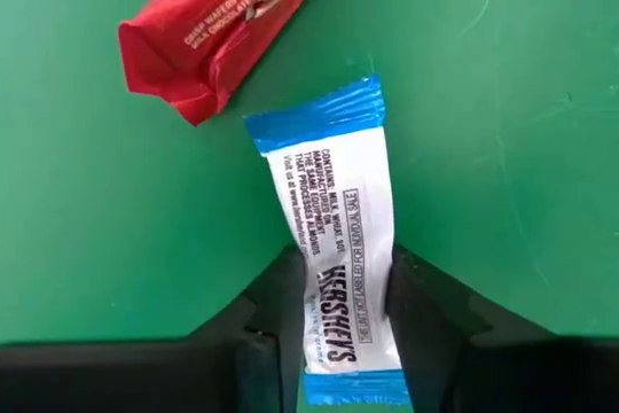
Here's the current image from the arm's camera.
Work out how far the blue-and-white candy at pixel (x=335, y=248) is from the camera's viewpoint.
9.2 centimetres.
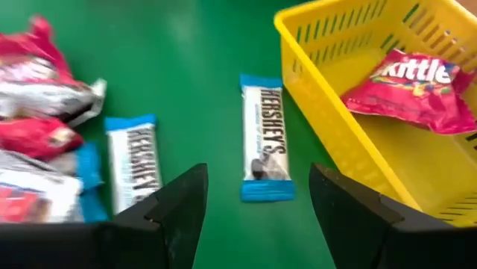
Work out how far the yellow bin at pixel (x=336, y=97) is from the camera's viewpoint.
12.1 centimetres.
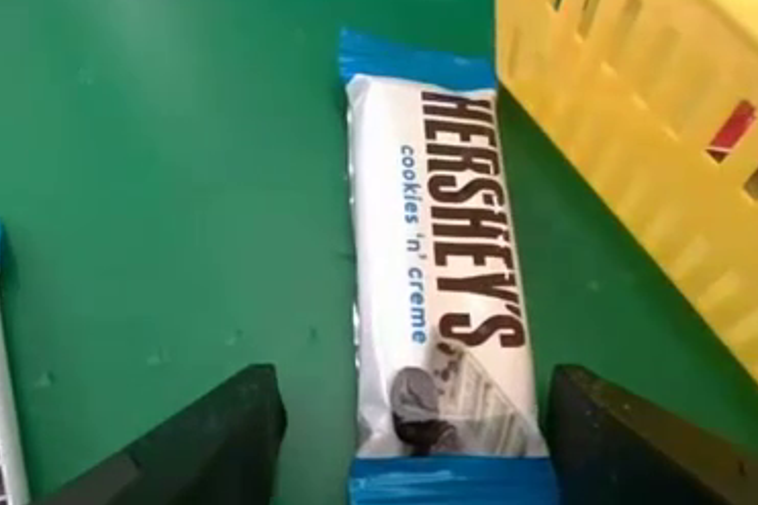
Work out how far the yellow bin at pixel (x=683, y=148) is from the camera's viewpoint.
10.1 centimetres.
